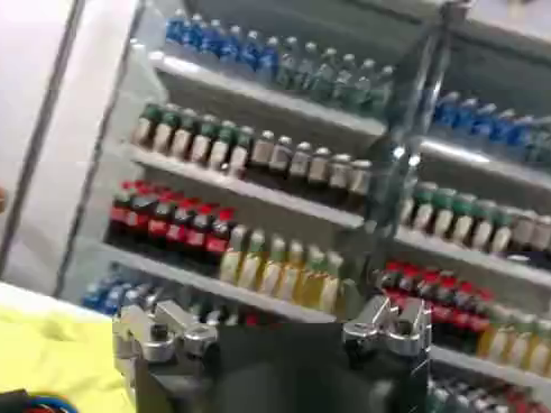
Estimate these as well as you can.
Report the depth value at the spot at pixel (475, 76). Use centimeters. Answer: 143.0
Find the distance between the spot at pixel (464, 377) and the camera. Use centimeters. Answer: 153.5
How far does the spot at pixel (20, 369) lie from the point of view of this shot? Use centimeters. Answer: 36.5
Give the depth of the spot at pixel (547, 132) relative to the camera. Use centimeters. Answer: 139.5
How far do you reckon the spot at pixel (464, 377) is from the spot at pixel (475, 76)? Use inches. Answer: 47.1
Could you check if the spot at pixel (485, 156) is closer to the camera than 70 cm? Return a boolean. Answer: false
